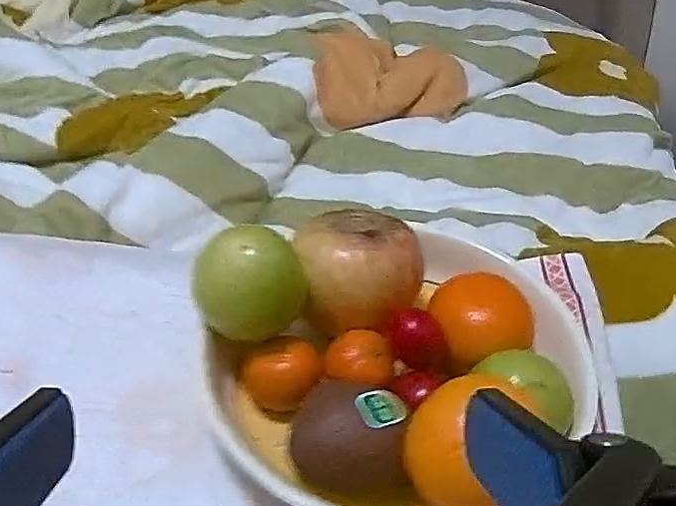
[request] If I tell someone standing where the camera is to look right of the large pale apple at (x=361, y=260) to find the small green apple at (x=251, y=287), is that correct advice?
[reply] No.
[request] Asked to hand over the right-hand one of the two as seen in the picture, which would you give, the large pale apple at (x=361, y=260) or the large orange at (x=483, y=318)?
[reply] The large orange.
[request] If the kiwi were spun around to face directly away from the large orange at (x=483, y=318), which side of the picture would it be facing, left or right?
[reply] Left.
